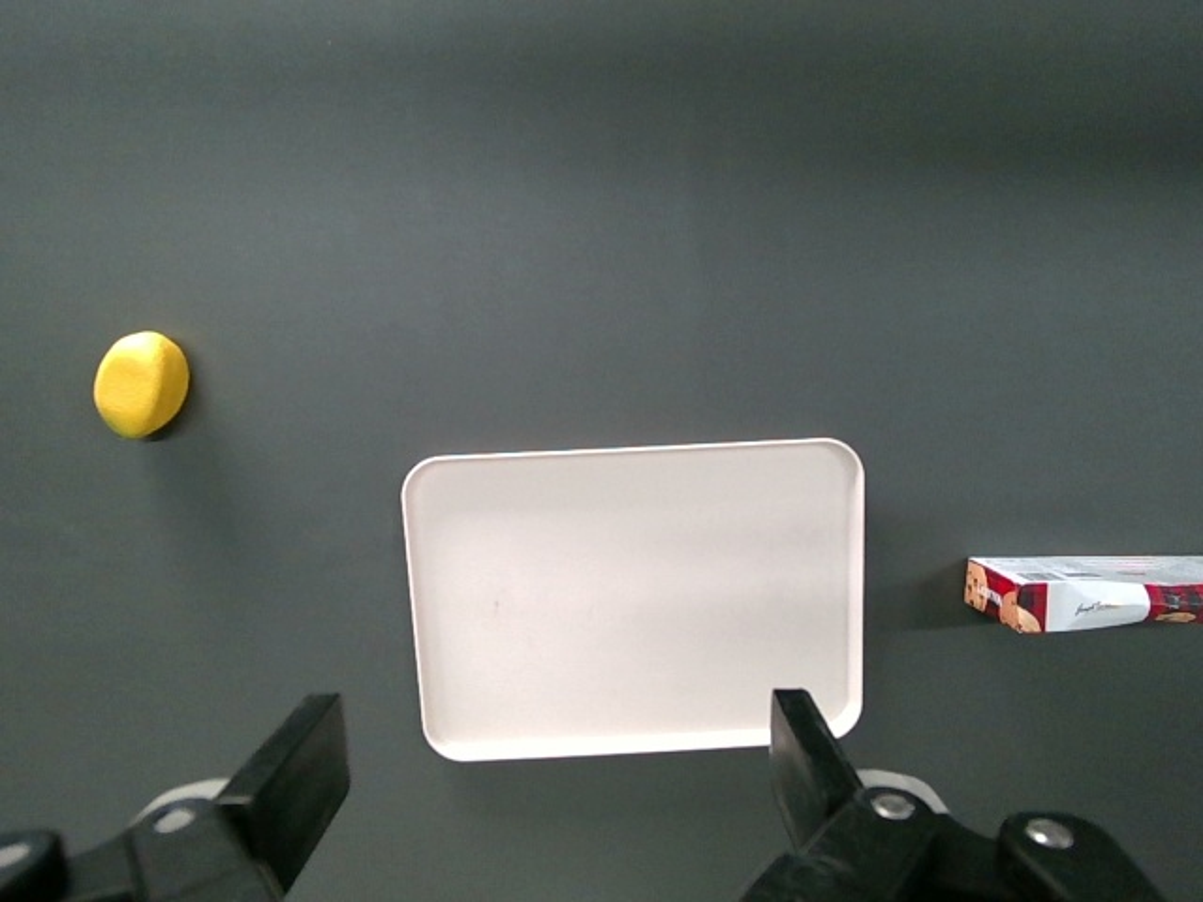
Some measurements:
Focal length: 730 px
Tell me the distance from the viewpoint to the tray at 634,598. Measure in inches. 24 inches.
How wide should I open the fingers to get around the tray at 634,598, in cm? 26 centimetres.
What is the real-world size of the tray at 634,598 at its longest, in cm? 37 centimetres.
